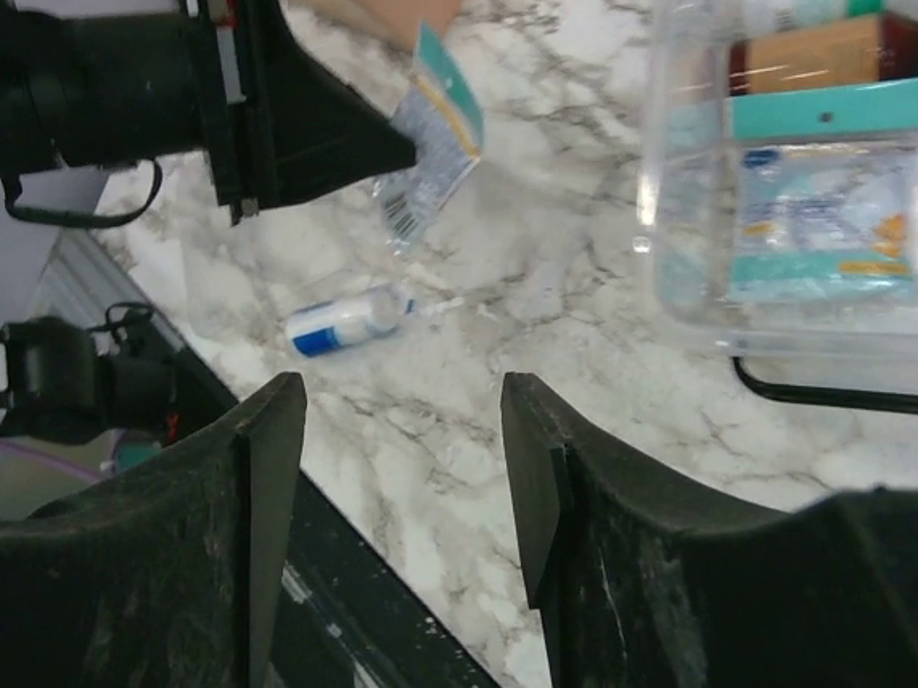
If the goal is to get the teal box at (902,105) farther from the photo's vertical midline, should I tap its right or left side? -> Left
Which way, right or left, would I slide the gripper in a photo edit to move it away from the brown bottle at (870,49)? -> Left
